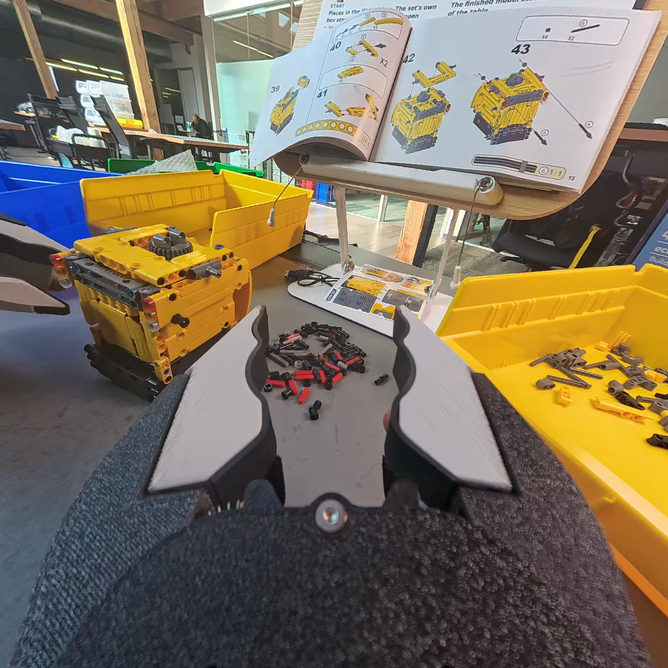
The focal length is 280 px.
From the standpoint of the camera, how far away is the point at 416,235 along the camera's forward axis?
2.505 m

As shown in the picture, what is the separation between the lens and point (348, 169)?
0.945ft

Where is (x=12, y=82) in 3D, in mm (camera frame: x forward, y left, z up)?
(4633, 5311, 4149)

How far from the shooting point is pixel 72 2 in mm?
4714

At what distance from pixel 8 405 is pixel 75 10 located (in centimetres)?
859.8

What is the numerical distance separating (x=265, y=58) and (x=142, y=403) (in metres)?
6.531

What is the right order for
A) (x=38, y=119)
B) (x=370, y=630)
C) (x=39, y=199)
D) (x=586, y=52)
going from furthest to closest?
(x=38, y=119)
(x=39, y=199)
(x=586, y=52)
(x=370, y=630)

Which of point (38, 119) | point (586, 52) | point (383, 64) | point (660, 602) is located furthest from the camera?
point (38, 119)

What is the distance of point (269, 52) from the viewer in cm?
462.4

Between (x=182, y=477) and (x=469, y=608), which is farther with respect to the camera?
(x=182, y=477)

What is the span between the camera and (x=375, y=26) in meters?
0.259

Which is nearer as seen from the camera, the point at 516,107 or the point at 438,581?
the point at 438,581

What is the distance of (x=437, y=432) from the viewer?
72 mm

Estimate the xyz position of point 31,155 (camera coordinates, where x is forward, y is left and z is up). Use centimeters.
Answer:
(404.0, 436.5, 257.5)

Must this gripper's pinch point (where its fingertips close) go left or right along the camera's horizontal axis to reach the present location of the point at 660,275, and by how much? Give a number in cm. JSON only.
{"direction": "right", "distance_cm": 35.5}

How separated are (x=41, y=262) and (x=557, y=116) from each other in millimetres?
406

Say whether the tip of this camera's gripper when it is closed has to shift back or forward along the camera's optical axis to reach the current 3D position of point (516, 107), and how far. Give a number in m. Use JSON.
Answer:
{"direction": "forward", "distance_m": 0.074}

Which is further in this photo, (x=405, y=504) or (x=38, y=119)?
(x=38, y=119)

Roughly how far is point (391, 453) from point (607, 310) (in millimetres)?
391

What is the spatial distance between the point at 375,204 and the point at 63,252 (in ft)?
17.162

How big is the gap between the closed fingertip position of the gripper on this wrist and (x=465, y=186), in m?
0.182

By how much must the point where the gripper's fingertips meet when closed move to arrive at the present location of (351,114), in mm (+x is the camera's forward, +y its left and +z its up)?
(107, -16, 189)

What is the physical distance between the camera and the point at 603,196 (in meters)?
1.579

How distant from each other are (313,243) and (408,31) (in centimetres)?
36.6

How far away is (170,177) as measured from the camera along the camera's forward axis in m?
0.482

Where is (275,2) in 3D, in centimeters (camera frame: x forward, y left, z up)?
(364.6, 76.7, 431.6)

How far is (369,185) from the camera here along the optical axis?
11.80 inches
